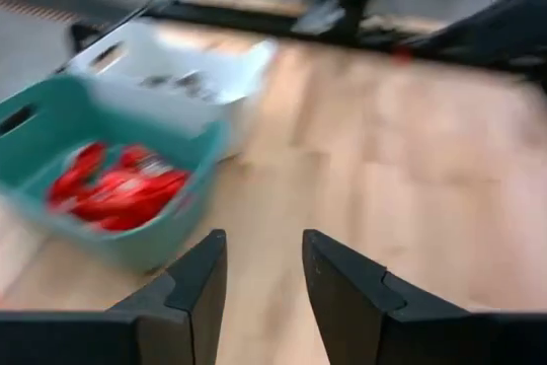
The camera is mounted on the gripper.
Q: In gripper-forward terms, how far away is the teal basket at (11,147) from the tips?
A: Around 0.204 m to go.
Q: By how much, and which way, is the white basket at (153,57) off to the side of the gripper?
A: Probably 0.122 m to the left.
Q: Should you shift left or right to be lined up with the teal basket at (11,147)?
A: I'm going with left.
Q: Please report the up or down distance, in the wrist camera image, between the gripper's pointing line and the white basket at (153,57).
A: 0.067 m up in the tool frame.
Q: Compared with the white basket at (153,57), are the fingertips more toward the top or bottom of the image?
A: The fingertips are nearer the bottom of the image than the white basket at (153,57).
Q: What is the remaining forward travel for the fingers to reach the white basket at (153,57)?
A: 0.374 m ahead.
